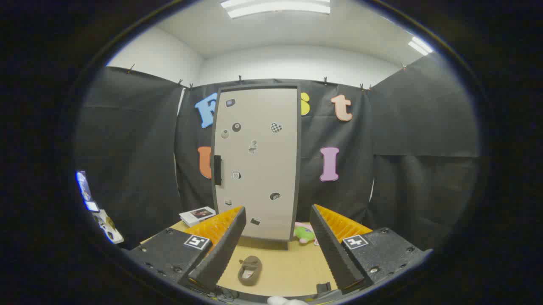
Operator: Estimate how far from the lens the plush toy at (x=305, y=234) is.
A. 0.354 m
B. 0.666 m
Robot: B. 0.666 m
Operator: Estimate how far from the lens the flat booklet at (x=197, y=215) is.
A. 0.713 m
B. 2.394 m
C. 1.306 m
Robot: A. 0.713 m
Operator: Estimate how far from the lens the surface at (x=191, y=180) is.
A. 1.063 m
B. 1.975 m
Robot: A. 1.063 m
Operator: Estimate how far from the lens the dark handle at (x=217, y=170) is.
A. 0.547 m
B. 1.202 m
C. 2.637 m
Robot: A. 0.547 m
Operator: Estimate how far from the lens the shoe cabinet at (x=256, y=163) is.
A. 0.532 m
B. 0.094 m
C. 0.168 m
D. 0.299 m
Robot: A. 0.532 m
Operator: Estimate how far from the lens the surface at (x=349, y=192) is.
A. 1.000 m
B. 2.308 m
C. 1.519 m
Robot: A. 1.000 m
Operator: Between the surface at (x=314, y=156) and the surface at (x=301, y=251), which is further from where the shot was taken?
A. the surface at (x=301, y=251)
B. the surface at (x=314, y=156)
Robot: B. the surface at (x=314, y=156)
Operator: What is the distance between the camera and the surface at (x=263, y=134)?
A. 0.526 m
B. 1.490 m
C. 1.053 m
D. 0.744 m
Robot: A. 0.526 m
